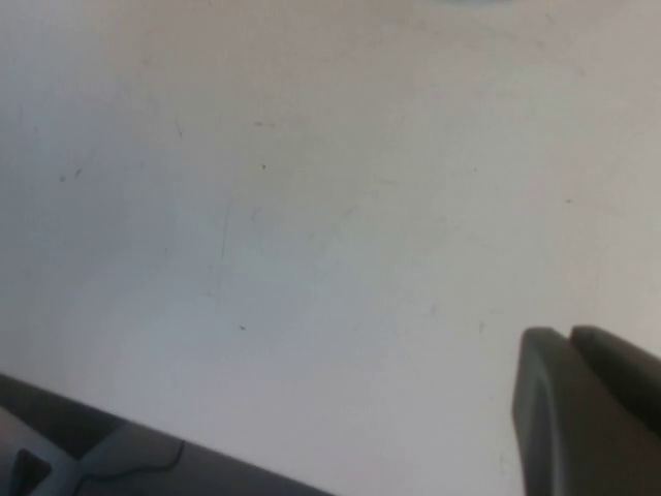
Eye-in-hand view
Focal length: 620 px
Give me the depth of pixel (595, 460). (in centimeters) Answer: Pixel (595, 460) sits about 7.2 cm away.
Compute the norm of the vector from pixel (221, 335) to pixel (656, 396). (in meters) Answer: It's about 0.304 m.
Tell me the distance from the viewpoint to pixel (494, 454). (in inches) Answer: Roughly 13.3 in.
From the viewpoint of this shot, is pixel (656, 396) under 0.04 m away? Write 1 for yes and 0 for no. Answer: 0
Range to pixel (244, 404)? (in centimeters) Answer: I'd estimate 36.9 cm.
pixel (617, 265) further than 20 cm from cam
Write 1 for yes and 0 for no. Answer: 1
